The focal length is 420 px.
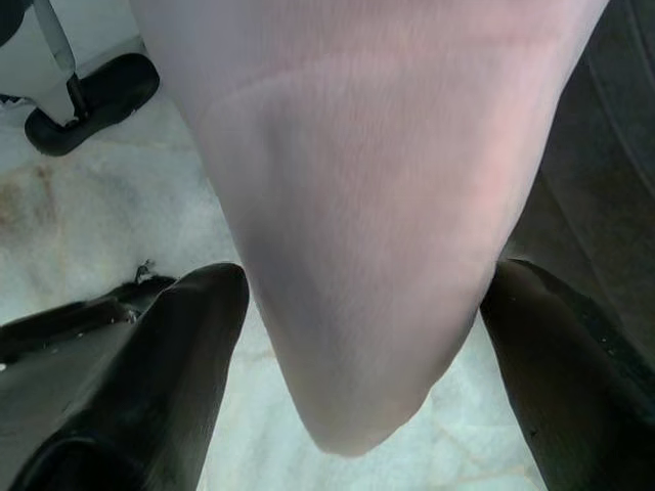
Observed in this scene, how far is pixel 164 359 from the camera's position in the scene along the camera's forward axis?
62mm

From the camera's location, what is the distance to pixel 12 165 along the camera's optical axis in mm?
570

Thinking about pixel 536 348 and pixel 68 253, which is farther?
pixel 68 253

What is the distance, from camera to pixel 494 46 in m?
0.06

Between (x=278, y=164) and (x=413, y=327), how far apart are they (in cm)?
3.9

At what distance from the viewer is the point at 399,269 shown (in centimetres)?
7.2

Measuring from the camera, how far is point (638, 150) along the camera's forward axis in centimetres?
38.6

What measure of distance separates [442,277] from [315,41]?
4.5cm

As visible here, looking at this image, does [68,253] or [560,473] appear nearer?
[560,473]

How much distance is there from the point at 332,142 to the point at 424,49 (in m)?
0.02

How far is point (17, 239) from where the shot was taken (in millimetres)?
581

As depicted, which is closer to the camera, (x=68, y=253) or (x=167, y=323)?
(x=167, y=323)

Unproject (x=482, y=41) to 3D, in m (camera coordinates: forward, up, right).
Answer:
(0.062, 0.029, 0.023)

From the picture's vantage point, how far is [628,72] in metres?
0.35

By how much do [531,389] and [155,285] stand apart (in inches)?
23.64

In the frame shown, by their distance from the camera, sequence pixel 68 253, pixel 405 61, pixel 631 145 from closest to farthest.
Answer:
pixel 405 61, pixel 631 145, pixel 68 253

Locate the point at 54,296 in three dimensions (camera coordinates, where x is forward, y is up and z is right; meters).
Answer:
(0.593, -0.085, -0.397)

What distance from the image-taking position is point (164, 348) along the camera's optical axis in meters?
0.06

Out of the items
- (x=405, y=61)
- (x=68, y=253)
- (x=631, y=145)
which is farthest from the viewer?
(x=68, y=253)

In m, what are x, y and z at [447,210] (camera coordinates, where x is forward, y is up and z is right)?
(0.070, 0.005, 0.020)

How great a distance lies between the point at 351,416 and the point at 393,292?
3.5 centimetres

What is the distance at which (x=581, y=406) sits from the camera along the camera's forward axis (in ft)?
0.20

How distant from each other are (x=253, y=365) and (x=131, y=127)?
397 mm
